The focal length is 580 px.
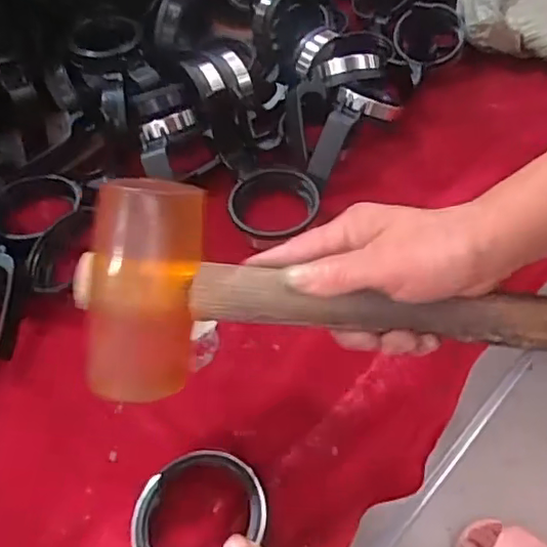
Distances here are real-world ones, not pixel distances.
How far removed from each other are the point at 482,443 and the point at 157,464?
0.81 metres

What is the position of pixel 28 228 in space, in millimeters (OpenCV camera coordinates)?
(-214, -41, 525)

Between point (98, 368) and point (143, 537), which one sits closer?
point (98, 368)

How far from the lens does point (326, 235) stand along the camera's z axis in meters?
0.30

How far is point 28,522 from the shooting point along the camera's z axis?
36.0cm

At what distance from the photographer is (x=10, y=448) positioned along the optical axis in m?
0.39

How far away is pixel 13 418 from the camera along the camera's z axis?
0.40 metres

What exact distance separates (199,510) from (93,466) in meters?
0.07

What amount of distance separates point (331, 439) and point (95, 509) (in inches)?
5.58

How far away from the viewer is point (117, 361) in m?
0.30

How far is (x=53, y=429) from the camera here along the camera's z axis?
0.39 metres

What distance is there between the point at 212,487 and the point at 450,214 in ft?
0.67

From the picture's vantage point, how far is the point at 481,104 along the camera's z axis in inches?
21.89

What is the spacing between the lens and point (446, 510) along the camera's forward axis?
3.312 feet

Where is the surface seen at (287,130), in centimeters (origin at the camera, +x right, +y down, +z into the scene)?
(1.2, -12.5, 49.8)

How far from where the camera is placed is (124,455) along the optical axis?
15.00 inches

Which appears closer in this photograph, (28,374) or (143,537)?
(143,537)

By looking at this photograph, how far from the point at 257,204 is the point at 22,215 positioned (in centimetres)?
20.8

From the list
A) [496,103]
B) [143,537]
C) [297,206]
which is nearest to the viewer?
[143,537]

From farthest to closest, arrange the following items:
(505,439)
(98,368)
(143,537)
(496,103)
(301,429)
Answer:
(505,439)
(496,103)
(301,429)
(143,537)
(98,368)

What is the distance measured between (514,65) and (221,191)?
33.8cm

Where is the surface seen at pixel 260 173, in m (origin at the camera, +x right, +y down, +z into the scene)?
(-0.010, -0.085, 0.486)

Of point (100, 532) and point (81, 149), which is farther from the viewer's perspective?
point (81, 149)
